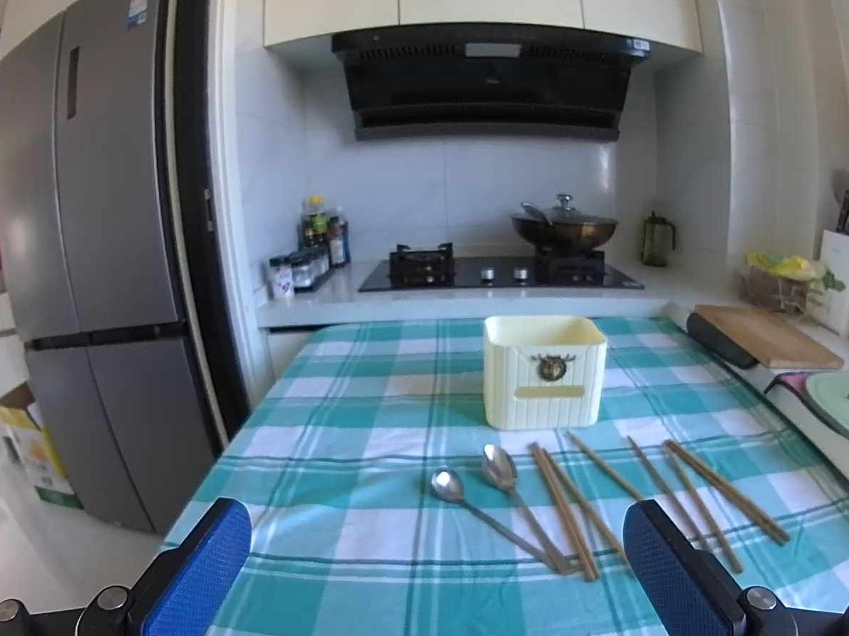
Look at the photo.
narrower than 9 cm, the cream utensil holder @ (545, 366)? no
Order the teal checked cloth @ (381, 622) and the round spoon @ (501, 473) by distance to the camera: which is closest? the teal checked cloth
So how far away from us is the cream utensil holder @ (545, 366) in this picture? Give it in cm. about 55.7 cm
